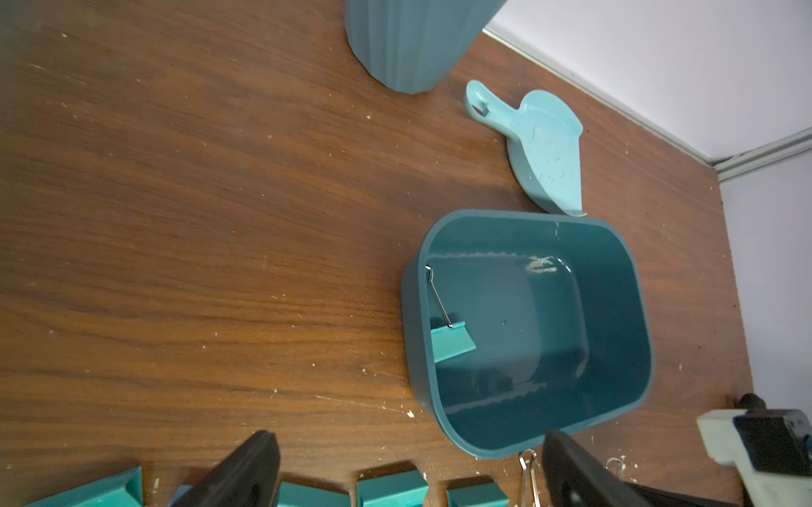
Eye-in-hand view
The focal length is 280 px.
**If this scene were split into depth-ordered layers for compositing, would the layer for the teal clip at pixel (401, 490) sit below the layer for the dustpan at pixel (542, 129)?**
no

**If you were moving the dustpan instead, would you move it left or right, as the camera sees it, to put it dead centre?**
left

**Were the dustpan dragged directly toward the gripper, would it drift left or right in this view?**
left

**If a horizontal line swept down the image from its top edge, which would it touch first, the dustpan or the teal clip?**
the dustpan

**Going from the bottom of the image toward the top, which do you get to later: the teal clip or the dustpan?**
the dustpan

